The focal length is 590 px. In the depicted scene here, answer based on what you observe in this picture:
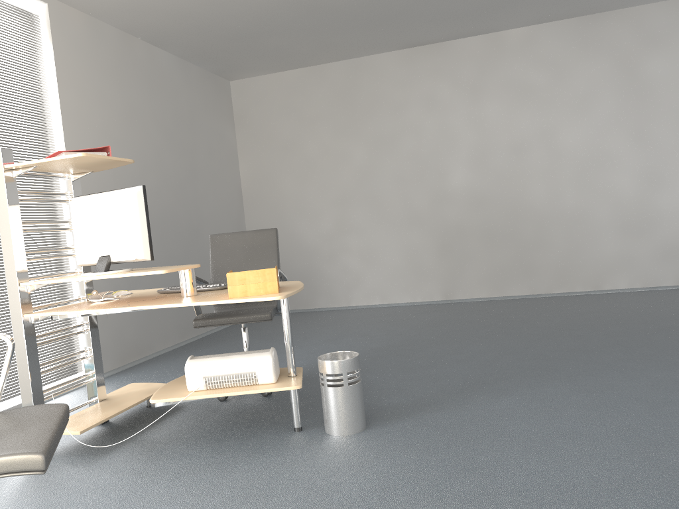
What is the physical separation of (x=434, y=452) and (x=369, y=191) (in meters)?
4.82

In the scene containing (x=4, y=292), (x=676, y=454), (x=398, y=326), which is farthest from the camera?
(x=398, y=326)

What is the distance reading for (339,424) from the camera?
2837 millimetres

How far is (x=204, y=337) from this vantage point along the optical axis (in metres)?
6.17

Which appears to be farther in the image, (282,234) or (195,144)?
(282,234)

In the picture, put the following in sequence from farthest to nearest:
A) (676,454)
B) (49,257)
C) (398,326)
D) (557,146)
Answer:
1. (557,146)
2. (398,326)
3. (49,257)
4. (676,454)

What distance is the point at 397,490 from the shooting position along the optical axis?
7.21 ft

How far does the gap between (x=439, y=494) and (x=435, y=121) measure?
17.4 ft

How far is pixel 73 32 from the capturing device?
474 cm

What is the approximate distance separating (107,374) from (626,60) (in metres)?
5.94

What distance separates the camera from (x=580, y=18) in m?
6.30

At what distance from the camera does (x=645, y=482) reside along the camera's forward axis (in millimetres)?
2068

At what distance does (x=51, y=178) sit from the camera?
4457mm

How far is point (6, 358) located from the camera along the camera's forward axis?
1.82 m

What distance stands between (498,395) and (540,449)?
0.78m

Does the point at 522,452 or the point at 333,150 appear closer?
the point at 522,452

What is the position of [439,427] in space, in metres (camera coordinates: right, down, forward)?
(0.48, 0.83, 2.81)

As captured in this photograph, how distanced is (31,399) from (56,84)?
2.64 meters

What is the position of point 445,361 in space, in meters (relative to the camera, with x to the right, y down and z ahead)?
(0.74, 0.75, 4.09)

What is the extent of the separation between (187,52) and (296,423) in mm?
4566

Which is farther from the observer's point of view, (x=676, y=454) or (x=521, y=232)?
(x=521, y=232)

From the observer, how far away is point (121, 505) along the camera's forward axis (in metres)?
2.32

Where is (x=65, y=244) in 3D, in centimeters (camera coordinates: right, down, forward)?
(-212, -7, 455)
